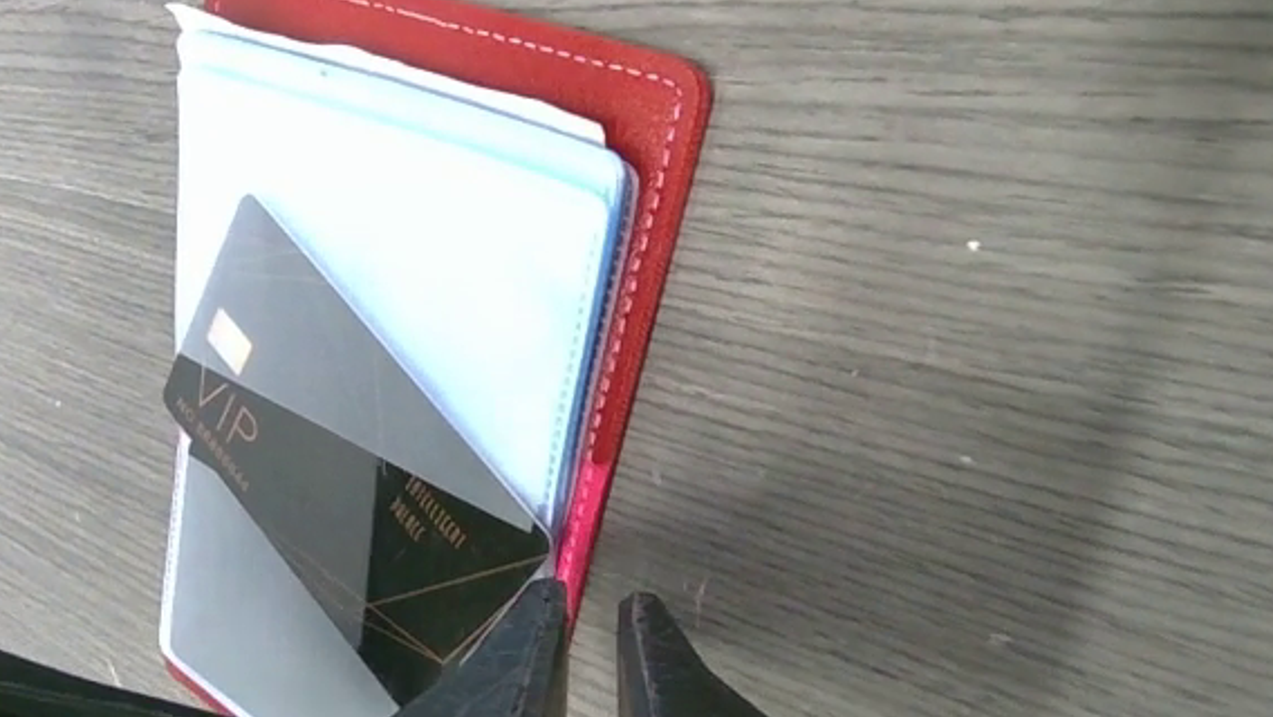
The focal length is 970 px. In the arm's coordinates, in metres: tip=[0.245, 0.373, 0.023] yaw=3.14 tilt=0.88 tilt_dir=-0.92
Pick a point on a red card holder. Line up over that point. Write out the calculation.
Red card holder: pixel (655, 166)
Where the gripper would land: (623, 599)
Error right in the image ≈ 0.009 m
Error up in the image ≈ 0.065 m
Image right, in the arm's axes = (cos(yaw), sin(yaw)) = (cos(3.14), sin(3.14)) = (-1.000, 0.002)
Image up, in the arm's axes = (-sin(yaw), cos(yaw)) = (-0.002, -1.000)
Move = error right × image right + error up × image up = 0.009 × (-1.000, 0.002) + 0.065 × (-0.002, -1.000) = (-0.009, -0.065) m
Target = tip + move = (0.245, 0.373) + (-0.009, -0.065) = (0.236, 0.308) m
Length of the move = √((-0.009)² + (-0.065)²) = 0.066 m
Lined up to begin with (within 0.02 m)? 0.066 ≥ 0.02, so no
